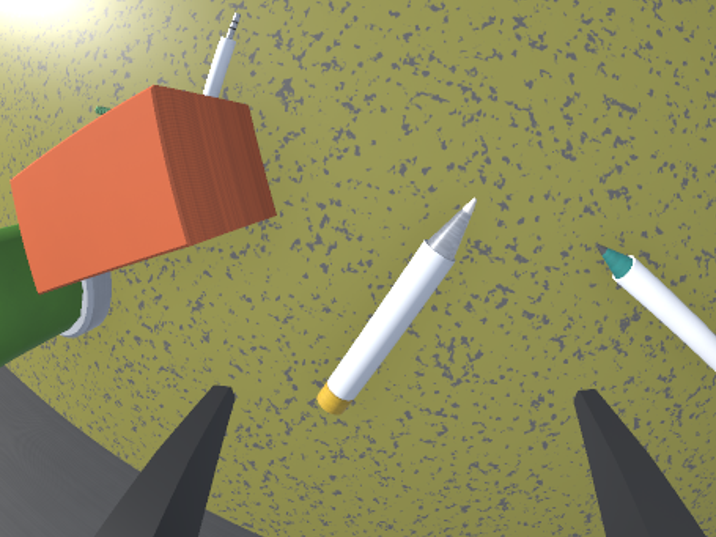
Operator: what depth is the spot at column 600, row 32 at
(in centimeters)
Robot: roughly 14.2 centimeters
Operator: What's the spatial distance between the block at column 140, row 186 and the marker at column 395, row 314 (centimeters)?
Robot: roughly 11.5 centimeters
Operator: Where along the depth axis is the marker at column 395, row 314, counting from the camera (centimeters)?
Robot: roughly 18.0 centimeters
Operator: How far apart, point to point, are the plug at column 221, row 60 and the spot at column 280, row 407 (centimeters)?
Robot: roughly 18.6 centimeters
